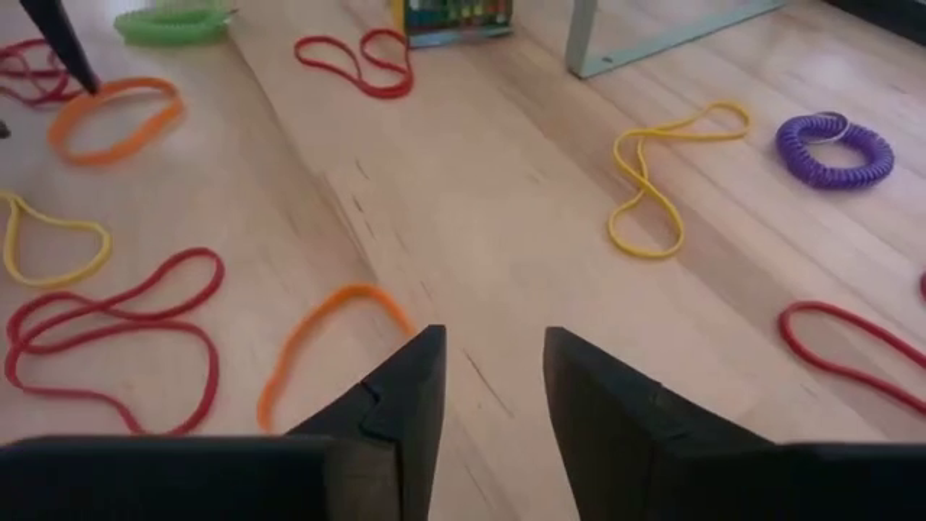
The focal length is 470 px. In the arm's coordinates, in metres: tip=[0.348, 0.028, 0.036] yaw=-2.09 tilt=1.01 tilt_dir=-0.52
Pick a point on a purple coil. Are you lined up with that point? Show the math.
Purple coil: pixel (825, 128)
Where the gripper would land if lowered vertically: (492, 420)
Gap right in the picture ≈ 0.174 m
Gap up in the picture ≈ 0.147 m
Picture right, in the arm's axes = (cos(yaw), sin(yaw)) = (cos(-2.09), sin(-2.09)) = (-0.496, -0.868)
Picture up, in the arm's axes = (-sin(yaw), cos(yaw)) = (0.868, -0.496)
Move = gap right × picture right + gap up × picture up = 0.174 × (-0.496, -0.868) + 0.147 × (0.868, -0.496) = (0.041, -0.224) m
Target = tip + move = (0.348, 0.028) + (0.041, -0.224) = (0.389, -0.196) m
Distance to move = √(0.041² + (-0.224)²) = 0.228 m
Lined up (within 0.02 m)? 0.228 ≥ 0.02, so no
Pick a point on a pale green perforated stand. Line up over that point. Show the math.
Pale green perforated stand: pixel (586, 67)
Where the gripper would land if lowered vertically: (492, 420)
Gap right in the picture ≈ 0.063 m
Gap up in the picture ≈ 0.206 m
Picture right, in the arm's axes = (cos(yaw), sin(yaw)) = (cos(-2.09), sin(-2.09)) = (-0.496, -0.868)
Picture up, in the arm's axes = (-sin(yaw), cos(yaw)) = (0.868, -0.496)
Move = gap right × picture right + gap up × picture up = 0.063 × (-0.496, -0.868) + 0.206 × (0.868, -0.496) = (0.148, -0.157) m
Target = tip + move = (0.348, 0.028) + (0.148, -0.157) = (0.496, -0.129) m
Distance to move = √(0.148² + (-0.157)²) = 0.216 m
Lined up before the move (within 0.02 m)? 0.216 ≥ 0.02, so no
